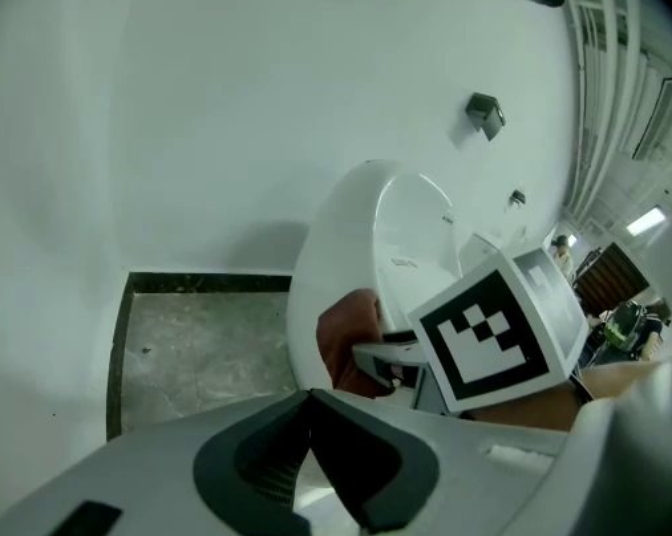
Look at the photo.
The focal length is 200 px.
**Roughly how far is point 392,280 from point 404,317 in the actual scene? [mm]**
Best guess: 70 mm.

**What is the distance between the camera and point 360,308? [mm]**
247 mm.

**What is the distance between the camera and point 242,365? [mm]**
Maybe 505 mm.

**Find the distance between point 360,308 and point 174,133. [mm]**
My estimate is 553 mm.

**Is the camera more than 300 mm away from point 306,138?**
Yes

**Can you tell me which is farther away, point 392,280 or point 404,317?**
Point 392,280, it's more distant.

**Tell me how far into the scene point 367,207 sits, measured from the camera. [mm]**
Looks like 335 mm.

